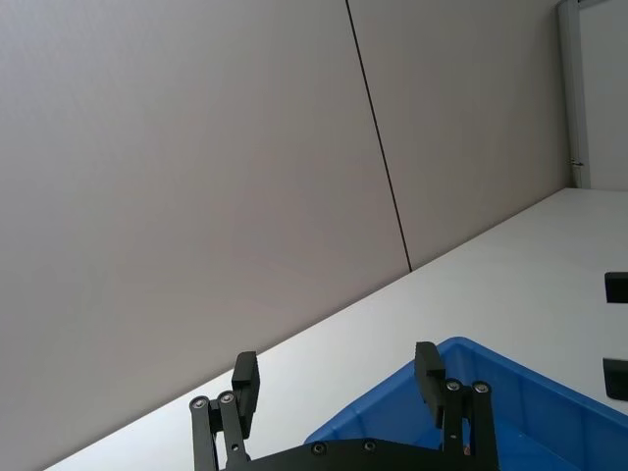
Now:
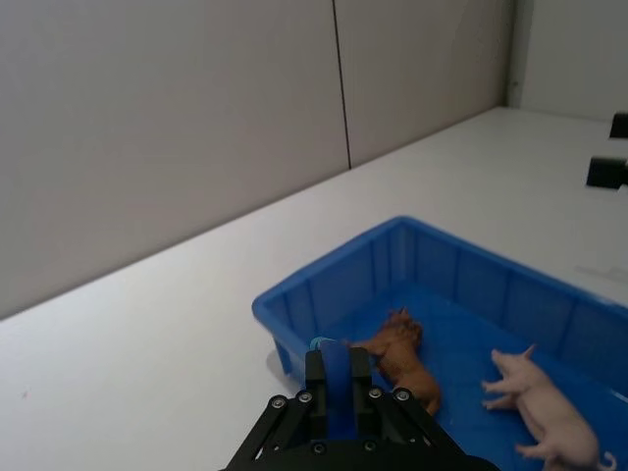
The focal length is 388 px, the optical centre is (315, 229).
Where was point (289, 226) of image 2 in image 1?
[350, 338]
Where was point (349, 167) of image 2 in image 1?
[410, 269]
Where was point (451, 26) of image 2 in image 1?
[498, 123]
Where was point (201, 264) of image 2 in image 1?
[265, 383]
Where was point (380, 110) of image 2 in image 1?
[435, 210]
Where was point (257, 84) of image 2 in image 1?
[312, 206]
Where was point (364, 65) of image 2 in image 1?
[413, 172]
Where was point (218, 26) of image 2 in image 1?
[273, 163]
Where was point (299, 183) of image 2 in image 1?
[360, 291]
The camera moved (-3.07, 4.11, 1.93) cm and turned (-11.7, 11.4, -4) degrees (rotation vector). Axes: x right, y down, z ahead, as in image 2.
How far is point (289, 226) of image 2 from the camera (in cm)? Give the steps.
Same point in image 1: (350, 338)
Lens distortion: small
Corrected for the turn = (350, 338) rotated by (11.7, -11.4, 4) degrees = (268, 256)
Parallax in y = 256 - 226 = 30 px
Pixels from centre = 256 - 229 = 27 px
Depth = (focal length × move down - pixels from centre × move ahead) / parallax = (388 × 4.11 - 27 × 1.93) / 30 = (1594.68 - 52.11) / 30 = 1542.57 / 30 = 51.4 cm
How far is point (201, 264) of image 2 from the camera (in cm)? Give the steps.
Same point in image 1: (265, 383)
Lens distortion: small
Corrected for the turn = (265, 383) rotated by (11.7, -11.4, 4) degrees = (180, 296)
Parallax in y = 296 - 264 = 32 px
Pixels from centre = 296 - 229 = 67 px
Depth = (focal length × move down - pixels from centre × move ahead) / parallax = (388 × 4.11 - 67 × 1.93) / 32 = (1594.68 - 129.31) / 32 = 1465.37 / 32 = 45.8 cm
